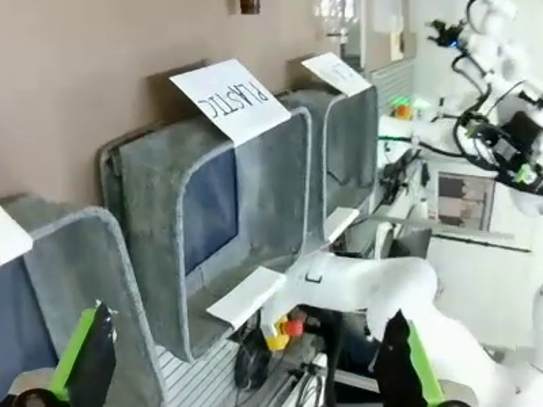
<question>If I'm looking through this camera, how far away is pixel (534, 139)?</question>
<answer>69.2 centimetres</answer>
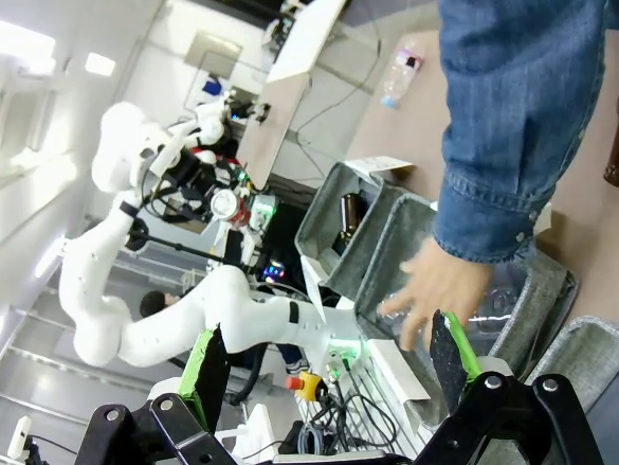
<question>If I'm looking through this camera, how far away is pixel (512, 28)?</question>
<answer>19.6 centimetres</answer>
